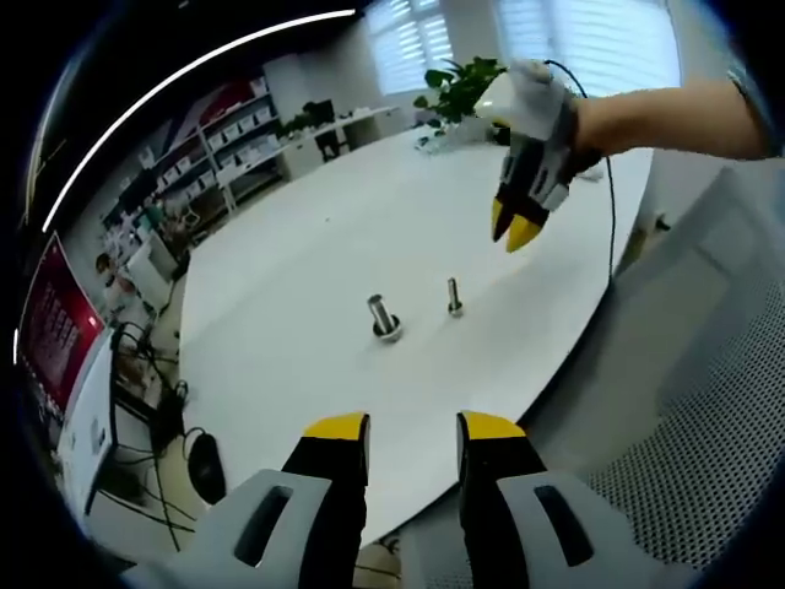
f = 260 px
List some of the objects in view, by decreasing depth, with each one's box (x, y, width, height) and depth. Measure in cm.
white desk: [217, 107, 182, 81], 327.8 cm
gray shelving unit: [153, 92, 128, 122], 319.5 cm
computer monitor: [303, 99, 32, 27], 289.8 cm
green potted plant: [277, 113, 36, 24], 256.4 cm
green potted plant: [413, 56, 94, 80], 69.4 cm
white desk: [180, 131, 471, 411], 41.9 cm
silver metal bolt: [448, 277, 14, 40], 33.3 cm
silver metal bolt: [368, 294, 27, 41], 30.7 cm

